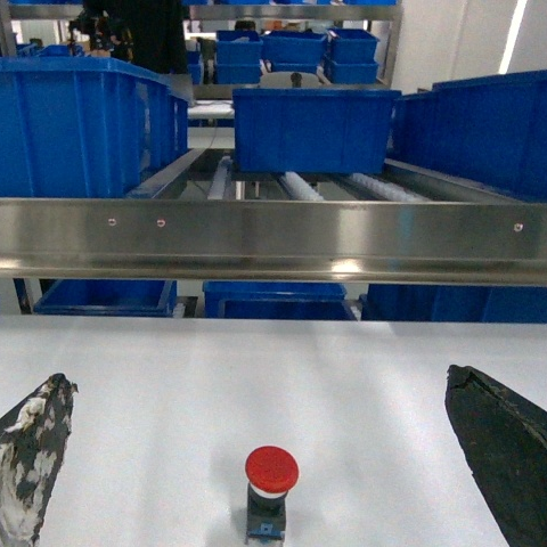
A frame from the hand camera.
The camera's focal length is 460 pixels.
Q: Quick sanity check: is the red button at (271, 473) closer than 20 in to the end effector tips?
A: yep
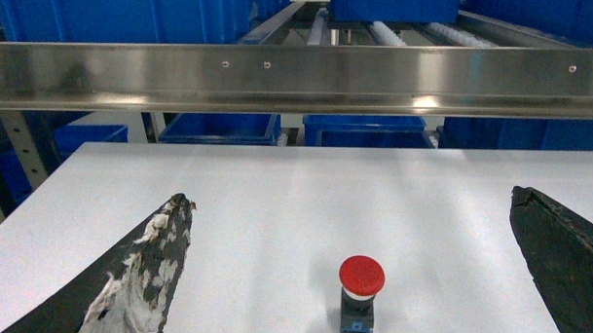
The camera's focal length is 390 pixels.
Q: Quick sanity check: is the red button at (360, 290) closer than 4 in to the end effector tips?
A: nope
